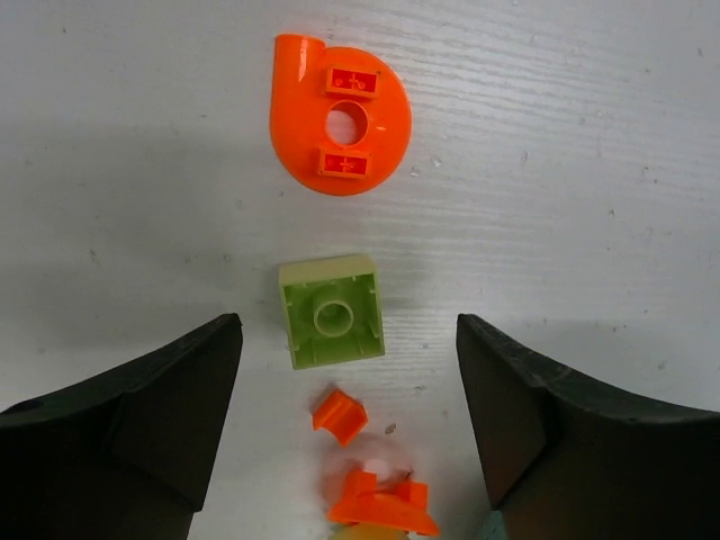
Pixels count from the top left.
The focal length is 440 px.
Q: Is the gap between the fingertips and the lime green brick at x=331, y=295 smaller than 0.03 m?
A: yes
